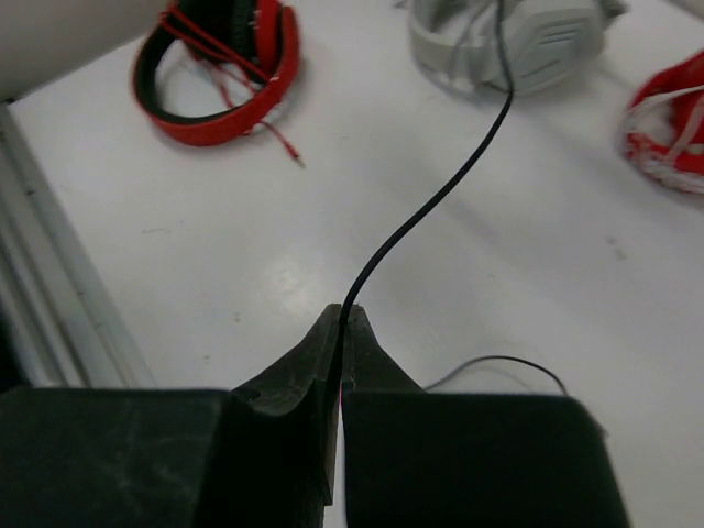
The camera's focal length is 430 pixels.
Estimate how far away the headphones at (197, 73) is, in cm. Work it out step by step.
Physical span ≈ 17.1 cm
Opposite edges: (133, 73), (296, 73)
Span in pixels = 296 - 133 = 163 px
Depth = focal length × physical span / span in pixels = 430 × 17.1 / 163 = 45.1 cm
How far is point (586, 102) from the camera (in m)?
0.45
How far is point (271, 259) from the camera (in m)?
0.39
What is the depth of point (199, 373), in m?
0.35
